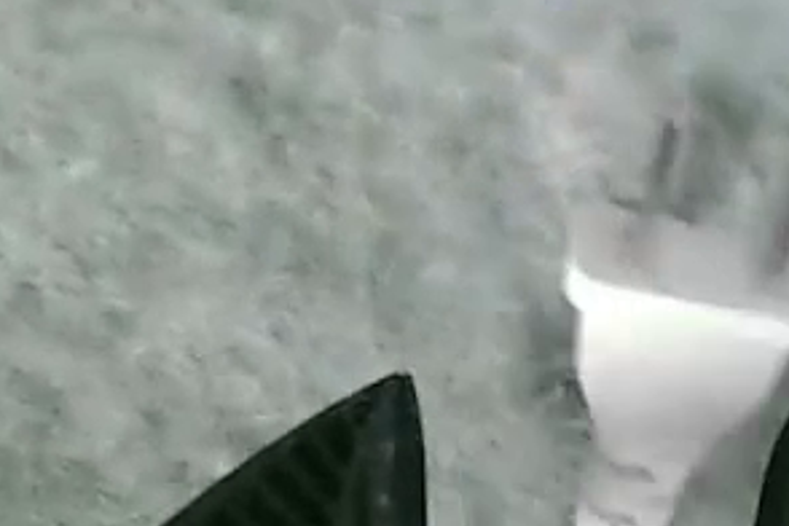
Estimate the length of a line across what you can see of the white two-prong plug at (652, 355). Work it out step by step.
True size ≈ 2.4 cm
Edge pixels: (564, 283), (742, 429)
Size in the image = √((742 − 564)² + (429 − 283)²) = 230 px
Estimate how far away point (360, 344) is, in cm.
13.6
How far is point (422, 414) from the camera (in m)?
0.140
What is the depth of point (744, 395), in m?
0.117
